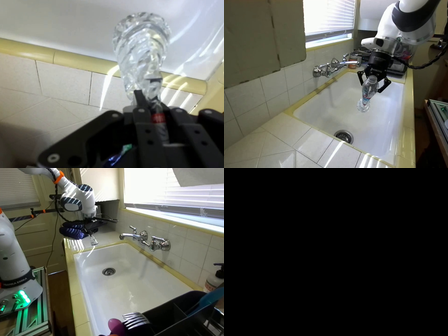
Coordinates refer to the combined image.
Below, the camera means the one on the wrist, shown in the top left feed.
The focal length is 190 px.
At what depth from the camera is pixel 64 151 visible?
0.292 feet

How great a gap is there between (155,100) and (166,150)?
59 mm

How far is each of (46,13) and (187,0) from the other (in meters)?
0.291

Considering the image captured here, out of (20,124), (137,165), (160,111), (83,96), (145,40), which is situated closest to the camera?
(137,165)

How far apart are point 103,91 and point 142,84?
23.4 cm

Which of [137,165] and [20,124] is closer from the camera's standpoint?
[137,165]

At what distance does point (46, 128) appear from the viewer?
54.6 cm

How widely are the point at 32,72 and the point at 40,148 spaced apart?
386mm

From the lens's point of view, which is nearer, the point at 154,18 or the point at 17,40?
the point at 154,18

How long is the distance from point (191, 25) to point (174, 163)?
1.135 ft

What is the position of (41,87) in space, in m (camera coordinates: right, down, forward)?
(-0.156, 0.008, 0.410)

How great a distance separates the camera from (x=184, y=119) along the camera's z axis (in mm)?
117

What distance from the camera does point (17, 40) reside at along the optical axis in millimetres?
352

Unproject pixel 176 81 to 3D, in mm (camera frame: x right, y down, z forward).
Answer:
(120, -4, 349)

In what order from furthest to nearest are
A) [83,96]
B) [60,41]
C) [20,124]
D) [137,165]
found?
[20,124], [83,96], [60,41], [137,165]

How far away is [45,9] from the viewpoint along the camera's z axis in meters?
0.398

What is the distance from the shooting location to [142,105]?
138mm

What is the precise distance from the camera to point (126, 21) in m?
0.178

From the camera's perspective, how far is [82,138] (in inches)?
3.86

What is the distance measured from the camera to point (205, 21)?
1.103 feet

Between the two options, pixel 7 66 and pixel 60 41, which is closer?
pixel 60 41

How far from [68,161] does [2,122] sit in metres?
0.579

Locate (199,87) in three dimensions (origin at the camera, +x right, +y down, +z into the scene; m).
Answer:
(0.163, 0.007, 0.349)
